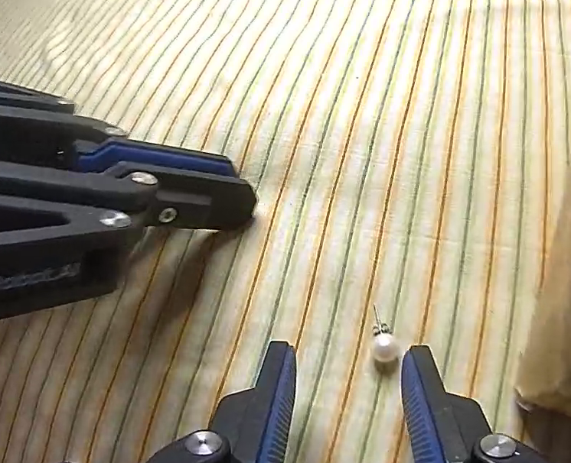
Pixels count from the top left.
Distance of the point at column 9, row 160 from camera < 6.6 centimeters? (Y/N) N
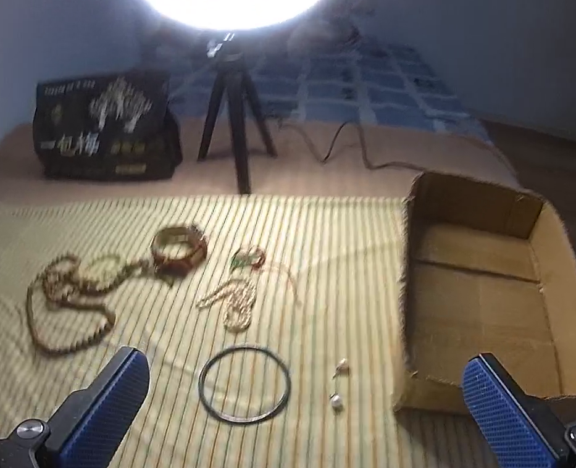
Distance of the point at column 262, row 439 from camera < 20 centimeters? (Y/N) N
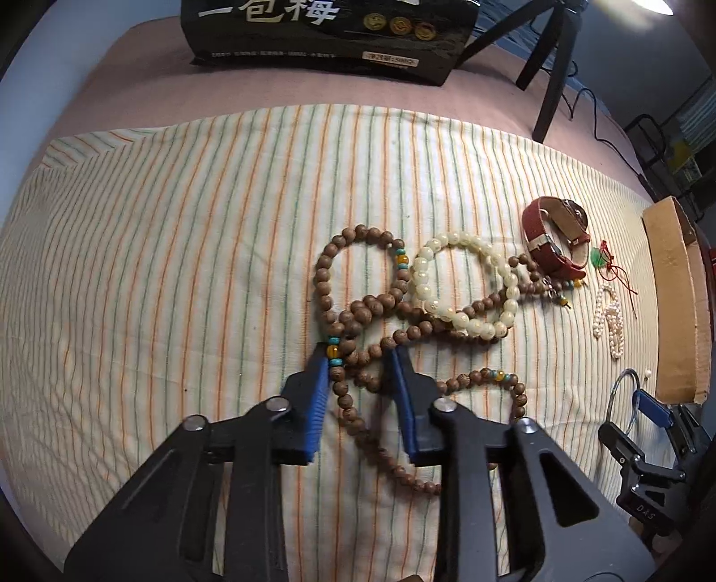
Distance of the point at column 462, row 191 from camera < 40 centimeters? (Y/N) Y
